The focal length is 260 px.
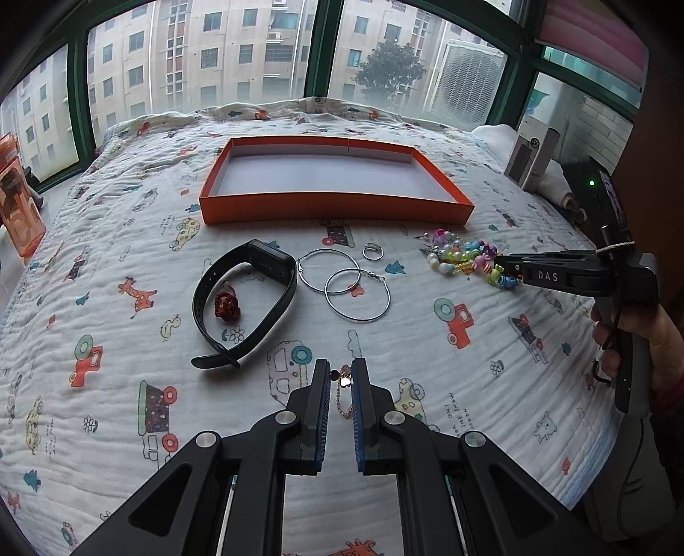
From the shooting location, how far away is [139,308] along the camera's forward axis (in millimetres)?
157

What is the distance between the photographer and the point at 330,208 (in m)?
0.25

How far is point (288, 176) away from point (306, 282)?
0.18 meters

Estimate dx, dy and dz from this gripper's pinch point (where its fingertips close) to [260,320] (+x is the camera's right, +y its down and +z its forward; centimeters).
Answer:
(-5.5, -1.9, 4.0)

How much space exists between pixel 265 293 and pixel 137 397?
0.387 ft

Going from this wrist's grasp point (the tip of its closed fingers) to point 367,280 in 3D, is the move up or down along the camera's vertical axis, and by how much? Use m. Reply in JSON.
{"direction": "up", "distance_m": 0.048}

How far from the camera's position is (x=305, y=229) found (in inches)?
9.44

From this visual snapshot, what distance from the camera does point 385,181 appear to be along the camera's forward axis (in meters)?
0.33

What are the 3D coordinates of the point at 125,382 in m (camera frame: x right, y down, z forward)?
(-0.141, 0.056, 0.121)

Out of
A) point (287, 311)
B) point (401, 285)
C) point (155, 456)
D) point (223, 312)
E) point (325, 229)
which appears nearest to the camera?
point (155, 456)

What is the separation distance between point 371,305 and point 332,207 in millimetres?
111

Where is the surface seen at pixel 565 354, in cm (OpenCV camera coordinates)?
(21.9, 5.6, 18.4)

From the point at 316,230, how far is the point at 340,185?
0.330ft

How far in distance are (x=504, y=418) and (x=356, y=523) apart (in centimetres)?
11.8

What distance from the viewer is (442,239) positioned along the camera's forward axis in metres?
0.25

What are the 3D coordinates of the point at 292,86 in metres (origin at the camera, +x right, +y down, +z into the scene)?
(-0.121, -0.504, 0.468)

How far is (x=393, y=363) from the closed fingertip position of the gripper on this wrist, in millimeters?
48

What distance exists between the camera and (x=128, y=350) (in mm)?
135

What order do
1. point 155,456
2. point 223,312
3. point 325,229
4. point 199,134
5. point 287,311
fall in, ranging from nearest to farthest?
point 155,456
point 223,312
point 287,311
point 325,229
point 199,134

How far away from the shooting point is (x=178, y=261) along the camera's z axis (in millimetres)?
193

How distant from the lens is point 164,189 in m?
0.27

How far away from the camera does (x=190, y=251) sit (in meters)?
0.20

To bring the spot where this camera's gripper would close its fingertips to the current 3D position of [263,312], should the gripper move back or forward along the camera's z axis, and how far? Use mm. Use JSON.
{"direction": "forward", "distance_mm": 44}

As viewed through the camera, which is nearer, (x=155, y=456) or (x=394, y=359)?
(x=155, y=456)

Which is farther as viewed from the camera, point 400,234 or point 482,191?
point 482,191

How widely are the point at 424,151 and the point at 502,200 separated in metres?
0.19

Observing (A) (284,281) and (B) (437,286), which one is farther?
(B) (437,286)
